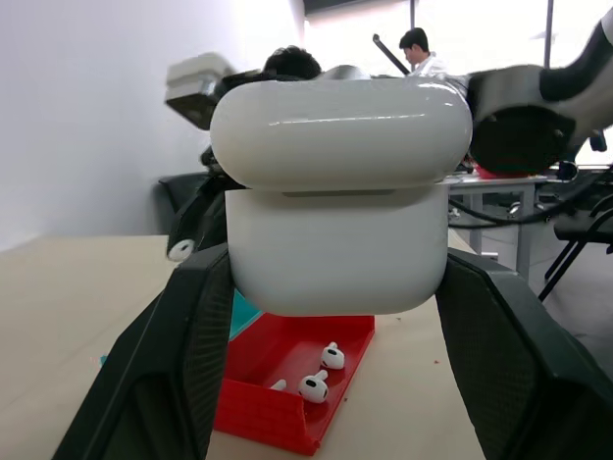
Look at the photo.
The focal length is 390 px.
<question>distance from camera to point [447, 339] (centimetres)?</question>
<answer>~8.9 centimetres</answer>
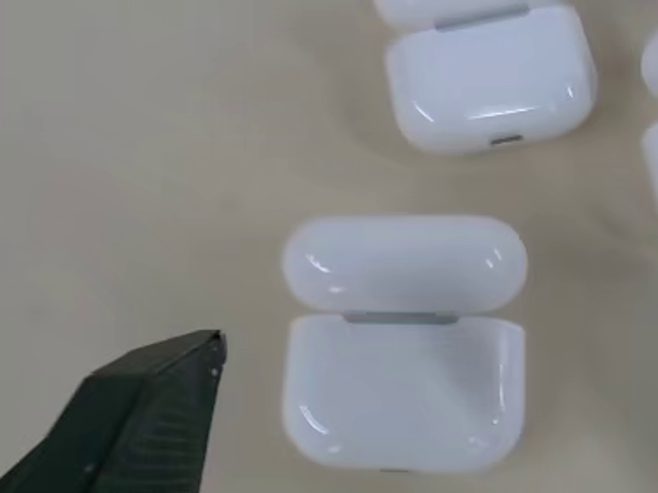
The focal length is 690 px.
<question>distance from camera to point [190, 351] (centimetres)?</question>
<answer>~8.8 centimetres</answer>
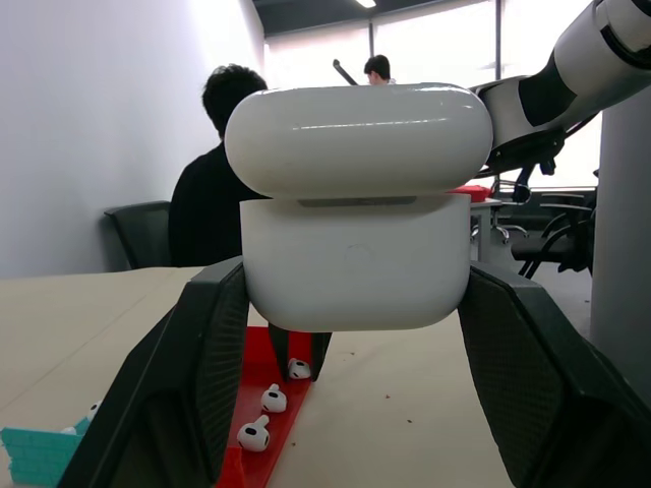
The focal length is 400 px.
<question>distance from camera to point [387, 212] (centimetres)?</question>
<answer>~8.4 centimetres</answer>
